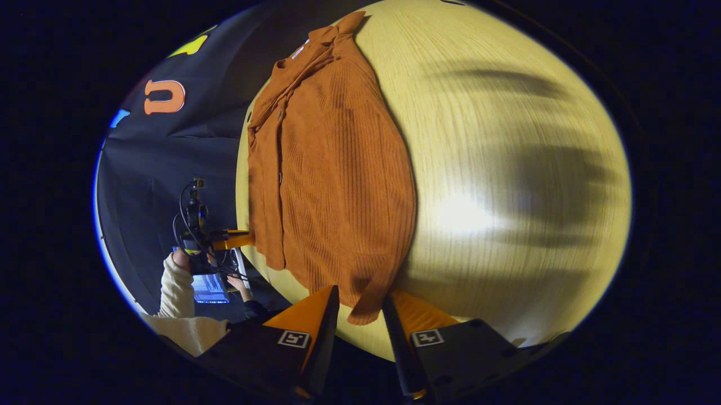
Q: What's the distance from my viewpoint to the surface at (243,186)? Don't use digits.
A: twenty-one inches
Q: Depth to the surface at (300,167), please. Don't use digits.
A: eight inches
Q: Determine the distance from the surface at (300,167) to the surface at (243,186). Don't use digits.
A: eighteen inches
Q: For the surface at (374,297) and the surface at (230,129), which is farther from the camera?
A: the surface at (230,129)
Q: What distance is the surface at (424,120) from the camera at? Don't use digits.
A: four inches
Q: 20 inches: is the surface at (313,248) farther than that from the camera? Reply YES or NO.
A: NO
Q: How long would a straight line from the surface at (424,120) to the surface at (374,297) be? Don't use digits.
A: six inches
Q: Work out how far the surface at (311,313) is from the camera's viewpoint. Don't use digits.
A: four inches
